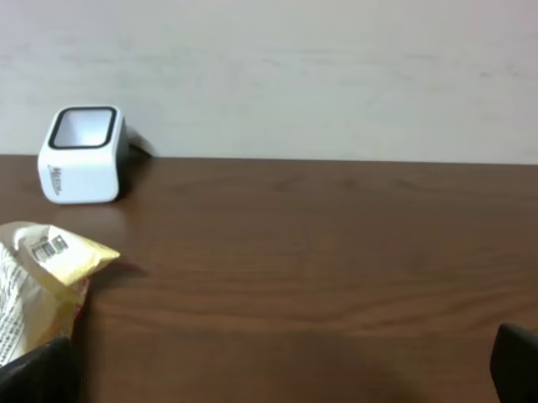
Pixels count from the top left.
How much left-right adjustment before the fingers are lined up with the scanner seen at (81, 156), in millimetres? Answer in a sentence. Laterally, the scanner seen at (81, 156) lies away from the gripper tips by 222 mm to the left.
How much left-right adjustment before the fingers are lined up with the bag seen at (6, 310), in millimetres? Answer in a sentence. Laterally, the bag seen at (6, 310) lies away from the gripper tips by 158 mm to the left.
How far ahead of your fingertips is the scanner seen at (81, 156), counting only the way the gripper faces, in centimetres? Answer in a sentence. Moving straight along its axis, the tool tip reaches the level of the scanner seen at (81, 156) after 36.9 cm.
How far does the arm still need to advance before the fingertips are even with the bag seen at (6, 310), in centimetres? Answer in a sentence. The fingertips would draw even with the bag seen at (6, 310) after a forward move of 11.8 cm.
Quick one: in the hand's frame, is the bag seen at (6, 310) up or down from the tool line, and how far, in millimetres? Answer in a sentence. For the arm to point straight at the bag seen at (6, 310), its up/down shift in the gripper's frame is 73 mm down.
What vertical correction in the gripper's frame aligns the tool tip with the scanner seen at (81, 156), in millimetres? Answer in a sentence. The gripper's vertical error to the scanner seen at (81, 156), expressed in its own frame, is 50 mm down.
